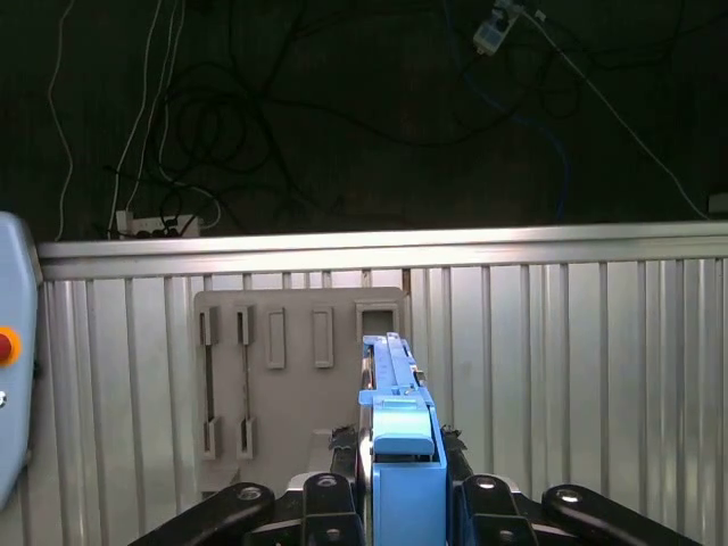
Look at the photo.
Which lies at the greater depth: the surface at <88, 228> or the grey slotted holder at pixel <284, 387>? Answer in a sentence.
I think the surface at <88, 228>.
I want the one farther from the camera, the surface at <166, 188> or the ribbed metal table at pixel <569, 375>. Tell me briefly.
Looks like the surface at <166, 188>.
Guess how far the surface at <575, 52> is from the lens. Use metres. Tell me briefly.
Approximately 1.26 m.
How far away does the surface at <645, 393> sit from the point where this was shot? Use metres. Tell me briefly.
Roughly 0.46 m from the viewpoint.
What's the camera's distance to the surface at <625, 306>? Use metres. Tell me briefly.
Somewhere near 0.45 m.
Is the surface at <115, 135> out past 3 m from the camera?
No.
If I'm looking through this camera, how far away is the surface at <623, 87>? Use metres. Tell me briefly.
About 1.27 m.
